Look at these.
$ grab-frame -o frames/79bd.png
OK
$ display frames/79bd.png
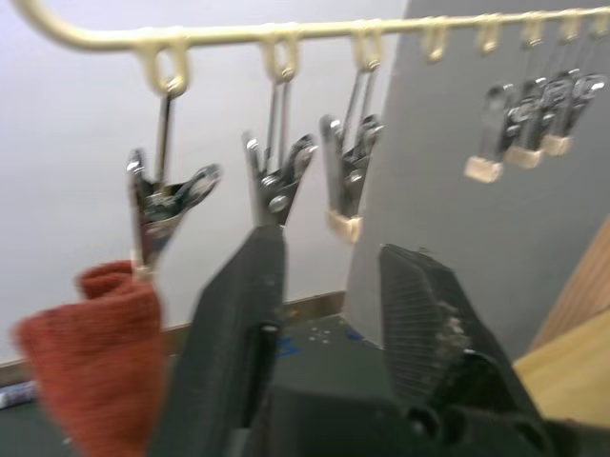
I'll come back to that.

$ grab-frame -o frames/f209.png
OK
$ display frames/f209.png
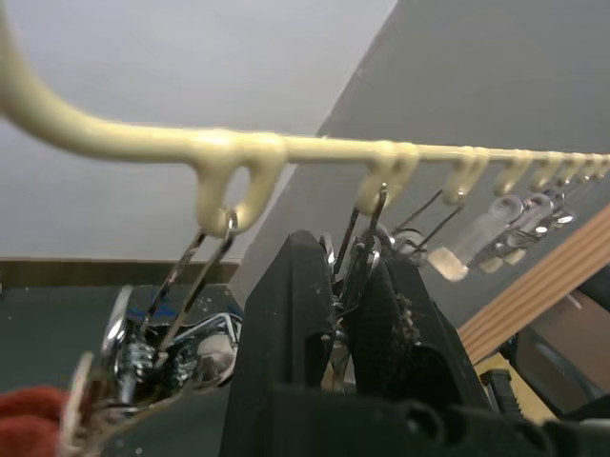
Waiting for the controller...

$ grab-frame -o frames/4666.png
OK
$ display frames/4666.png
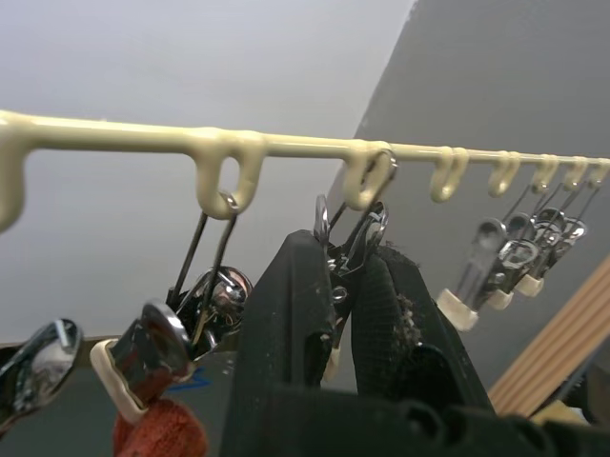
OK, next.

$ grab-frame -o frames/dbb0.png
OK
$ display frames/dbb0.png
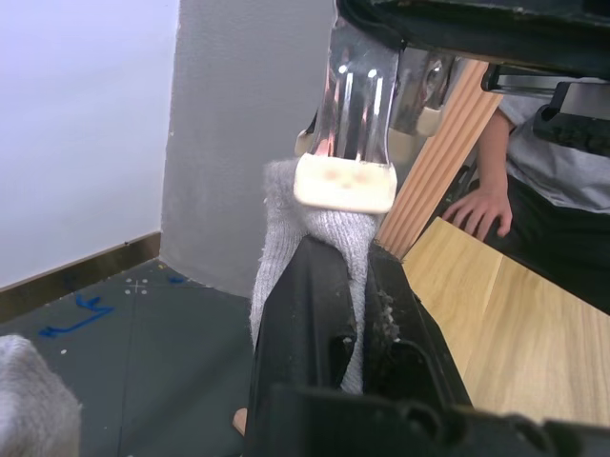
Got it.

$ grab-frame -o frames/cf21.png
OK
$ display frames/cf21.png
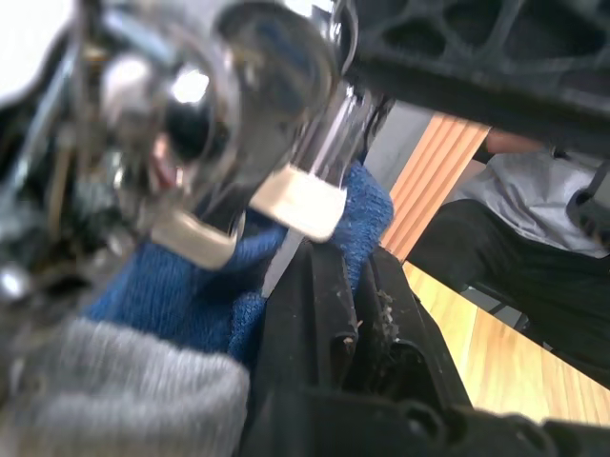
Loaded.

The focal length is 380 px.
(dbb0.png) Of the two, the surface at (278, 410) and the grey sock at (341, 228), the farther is the grey sock at (341, 228).
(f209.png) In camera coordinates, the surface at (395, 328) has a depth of 0.069 m.
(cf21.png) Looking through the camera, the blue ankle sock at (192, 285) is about 0.072 m away.
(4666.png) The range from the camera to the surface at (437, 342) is 0.065 m.
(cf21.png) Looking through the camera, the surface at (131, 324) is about 0.068 m away.
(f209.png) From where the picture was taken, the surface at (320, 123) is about 1.012 m away.
